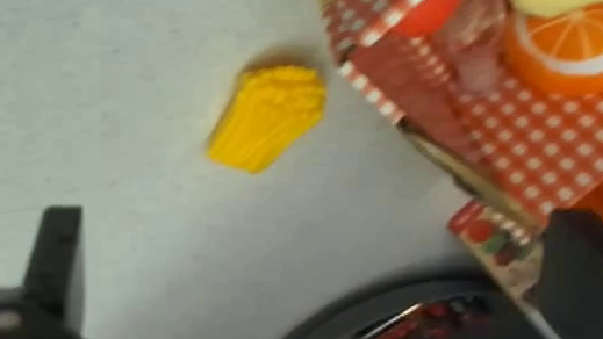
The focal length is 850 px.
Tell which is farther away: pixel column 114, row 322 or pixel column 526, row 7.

Pixel column 114, row 322

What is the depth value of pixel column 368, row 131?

19.5 inches

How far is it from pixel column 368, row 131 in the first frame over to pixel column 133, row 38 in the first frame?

6.3 inches

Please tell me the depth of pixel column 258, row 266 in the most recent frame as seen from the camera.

20.9 inches

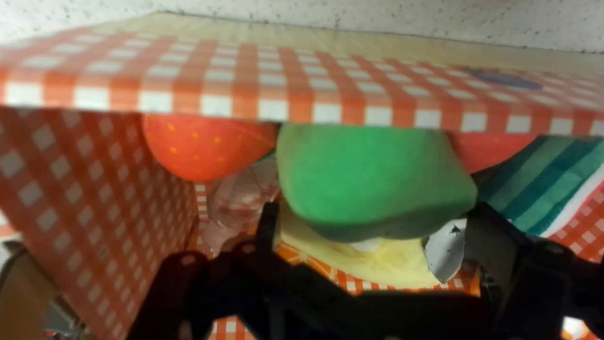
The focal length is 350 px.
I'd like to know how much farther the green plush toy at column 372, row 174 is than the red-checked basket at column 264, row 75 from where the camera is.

1.7 inches

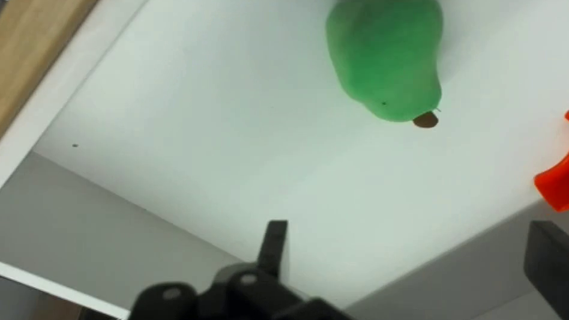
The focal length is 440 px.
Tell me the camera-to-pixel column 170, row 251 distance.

15.1 inches

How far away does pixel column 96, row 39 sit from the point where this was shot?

7.3 inches

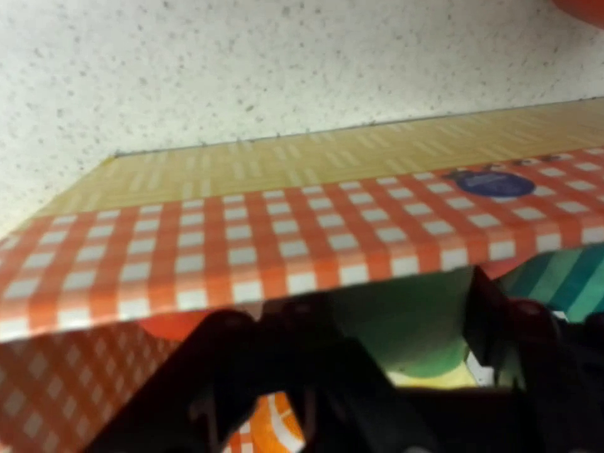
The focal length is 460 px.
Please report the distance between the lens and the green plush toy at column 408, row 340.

5.7 inches

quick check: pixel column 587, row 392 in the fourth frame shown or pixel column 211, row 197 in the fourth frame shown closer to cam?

Pixel column 587, row 392 in the fourth frame shown

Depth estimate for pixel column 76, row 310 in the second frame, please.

4.7 inches

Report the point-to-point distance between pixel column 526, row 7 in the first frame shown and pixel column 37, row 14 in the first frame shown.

9.1 inches

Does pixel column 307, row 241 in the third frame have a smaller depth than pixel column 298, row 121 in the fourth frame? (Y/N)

N

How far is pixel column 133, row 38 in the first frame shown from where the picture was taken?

15.4 inches

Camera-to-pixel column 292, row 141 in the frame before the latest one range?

13.0 inches

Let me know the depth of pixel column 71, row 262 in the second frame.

4.5 inches

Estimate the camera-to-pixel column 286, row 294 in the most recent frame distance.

3.4 inches

